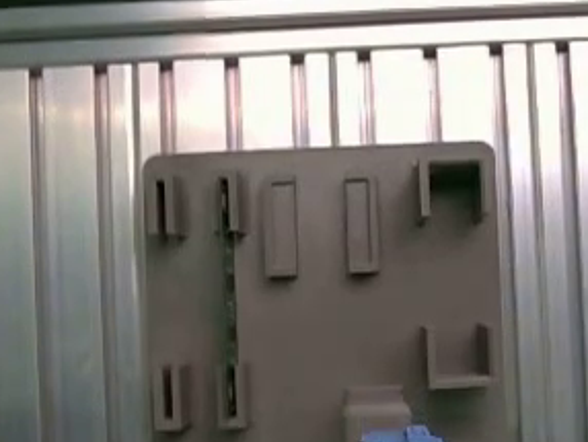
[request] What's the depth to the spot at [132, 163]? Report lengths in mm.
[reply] Around 501 mm.
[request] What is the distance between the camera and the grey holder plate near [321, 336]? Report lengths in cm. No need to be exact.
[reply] That's 47 cm.
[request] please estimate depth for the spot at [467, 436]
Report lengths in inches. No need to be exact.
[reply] The spot at [467, 436] sits about 18 in away.
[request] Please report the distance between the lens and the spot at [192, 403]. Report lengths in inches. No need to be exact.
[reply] Estimated at 18 in.
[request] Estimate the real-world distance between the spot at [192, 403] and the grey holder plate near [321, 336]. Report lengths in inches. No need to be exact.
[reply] They're about 3 in apart.
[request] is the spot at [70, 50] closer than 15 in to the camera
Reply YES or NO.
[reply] NO
